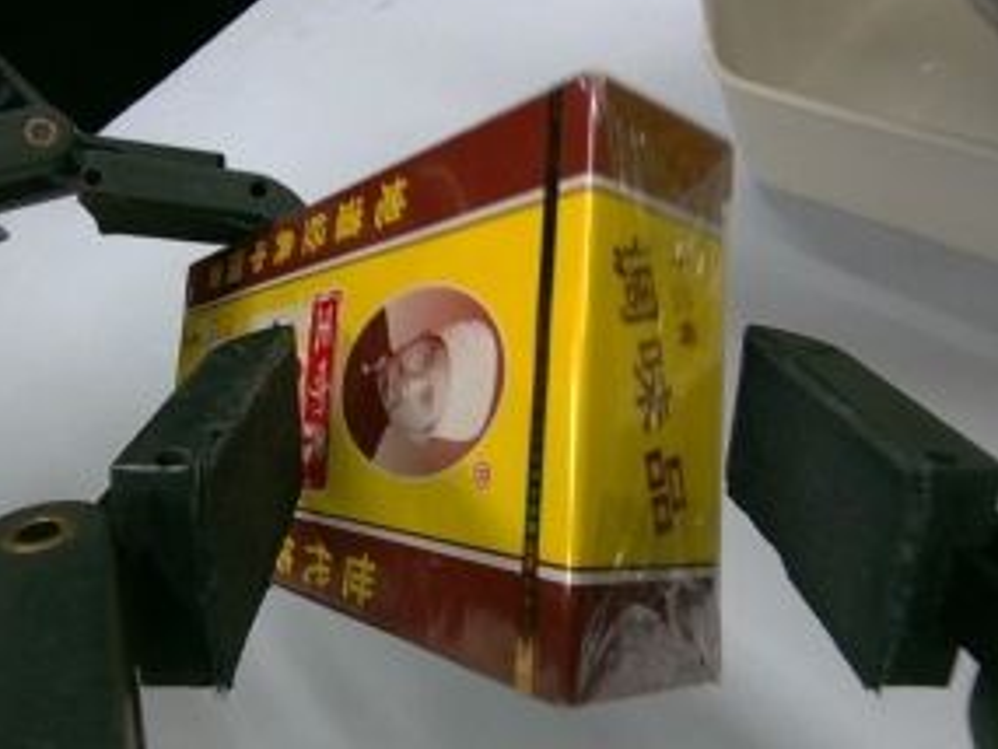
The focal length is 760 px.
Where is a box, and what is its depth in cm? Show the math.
Position in the image: (495, 285)
Opposite edges: (446, 656), (460, 135)
Span in pixels = √((460 − 446)² + (656 − 135)²) = 521 px
True span ≈ 4.7 cm
Distance = focal length × true span / span in pixels = 760 × 4.7 / 521 = 6.9 cm
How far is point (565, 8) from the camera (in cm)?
35.0
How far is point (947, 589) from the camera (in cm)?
8.2
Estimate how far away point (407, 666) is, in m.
0.200
